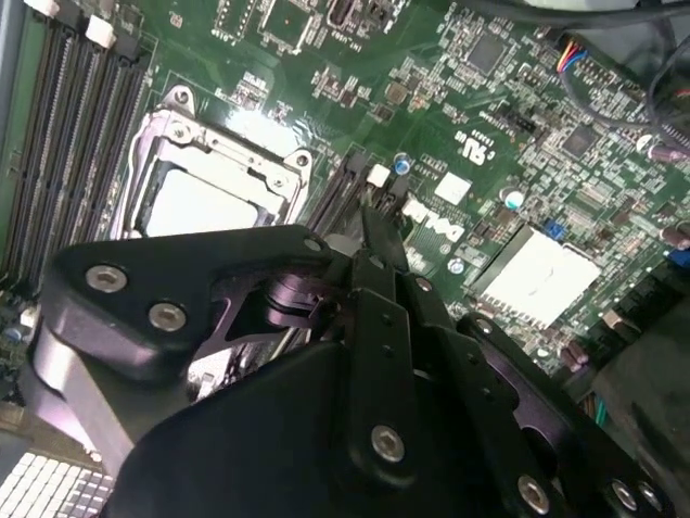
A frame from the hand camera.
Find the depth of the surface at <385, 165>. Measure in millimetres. 192
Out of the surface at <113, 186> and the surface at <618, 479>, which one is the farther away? surface at <113, 186>
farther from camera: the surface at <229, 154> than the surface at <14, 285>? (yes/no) No
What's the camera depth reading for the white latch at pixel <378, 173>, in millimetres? 176
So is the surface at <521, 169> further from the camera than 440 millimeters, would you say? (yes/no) No
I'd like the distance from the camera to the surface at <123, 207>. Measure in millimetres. 200
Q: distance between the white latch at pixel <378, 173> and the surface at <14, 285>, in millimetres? 194
